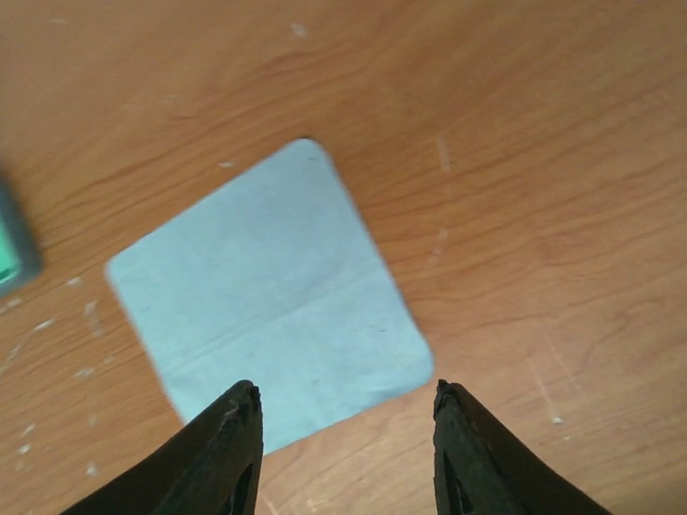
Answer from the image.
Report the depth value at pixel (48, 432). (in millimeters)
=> 251 mm
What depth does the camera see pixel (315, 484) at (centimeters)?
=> 21.9 cm
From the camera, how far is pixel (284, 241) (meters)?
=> 0.213 m
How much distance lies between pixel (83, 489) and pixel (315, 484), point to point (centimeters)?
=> 14.6 cm
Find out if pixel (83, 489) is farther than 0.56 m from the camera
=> No
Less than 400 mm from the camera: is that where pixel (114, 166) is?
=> Yes
